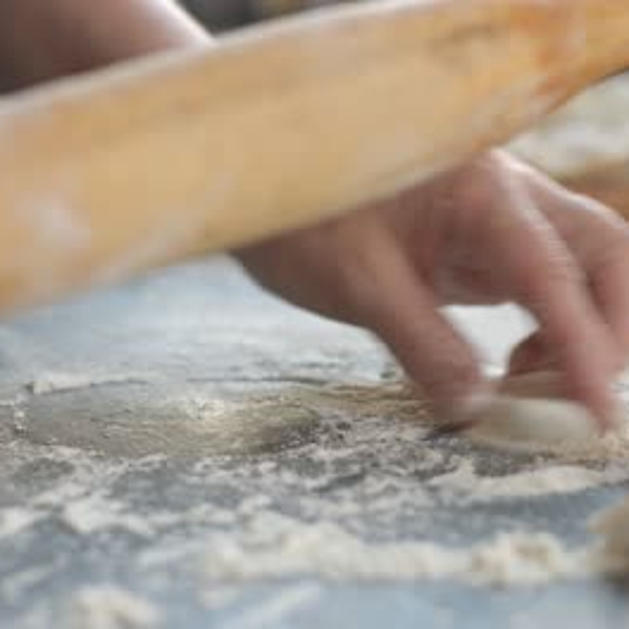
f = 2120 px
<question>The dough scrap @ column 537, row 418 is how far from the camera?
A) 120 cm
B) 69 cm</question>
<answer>B)</answer>
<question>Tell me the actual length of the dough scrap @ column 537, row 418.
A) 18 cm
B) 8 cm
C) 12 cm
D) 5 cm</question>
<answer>D)</answer>
